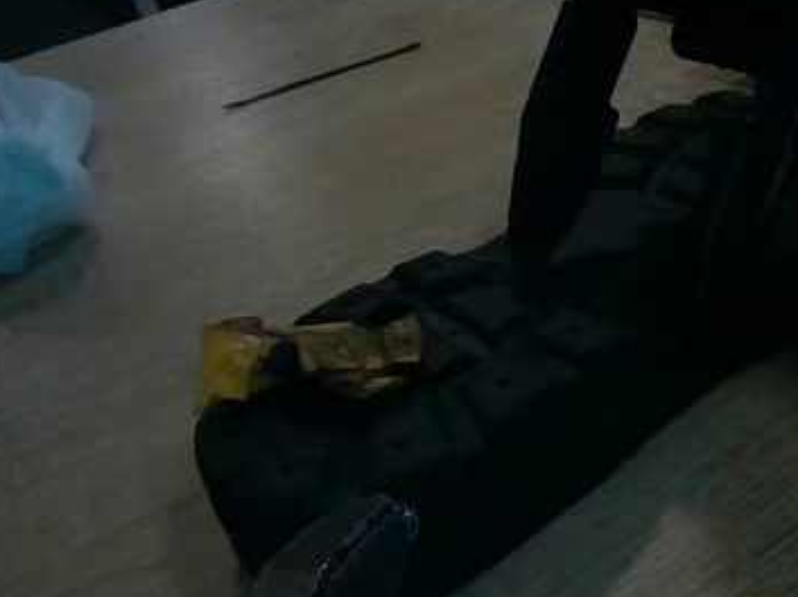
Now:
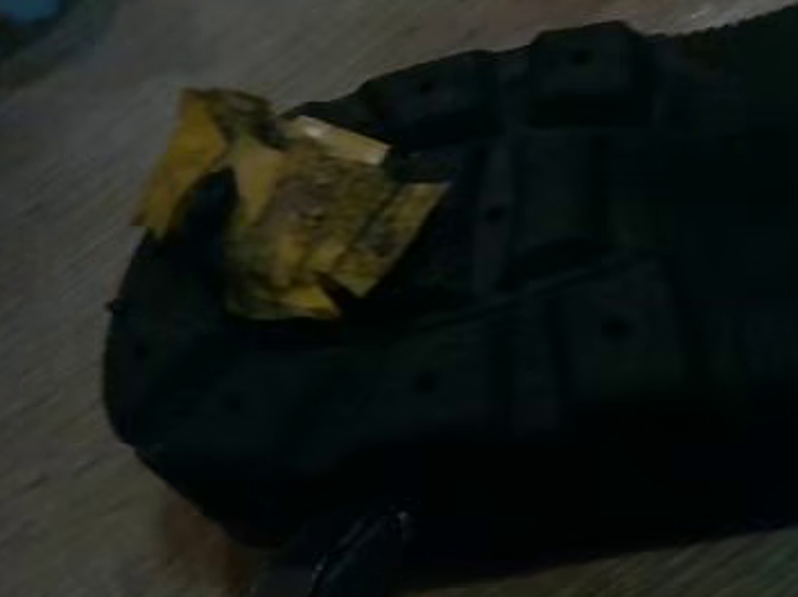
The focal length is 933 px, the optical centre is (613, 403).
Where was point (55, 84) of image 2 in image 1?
[16, 327]
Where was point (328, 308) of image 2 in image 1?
moved
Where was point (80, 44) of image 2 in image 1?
[43, 297]
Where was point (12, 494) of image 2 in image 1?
out of view
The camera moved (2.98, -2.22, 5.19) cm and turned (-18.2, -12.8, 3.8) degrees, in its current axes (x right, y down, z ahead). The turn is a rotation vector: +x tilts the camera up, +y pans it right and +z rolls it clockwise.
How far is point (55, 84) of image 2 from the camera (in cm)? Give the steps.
Same point in image 1: (16, 327)
Lens distortion: small
Without the rotation = (16, 327) rotated by (18.2, 12.8, -3.8) degrees = (236, 69)
Disparity in x = 236 − 55 = 181 px
Pixels from centre = 236 − 613 = -377 px
Depth = (focal length × move right − pixels from centre × move ahead) ÷ disparity = (933 × 2.98 − (-377) × 5.19) ÷ 181 = (2780.34 − (-1956.63)) ÷ 181 = 4736.97 ÷ 181 = 26.2 cm
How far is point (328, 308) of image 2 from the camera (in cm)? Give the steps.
Same point in image 1: it moved, so can't triangulate
Depth ≈ 11.9 cm
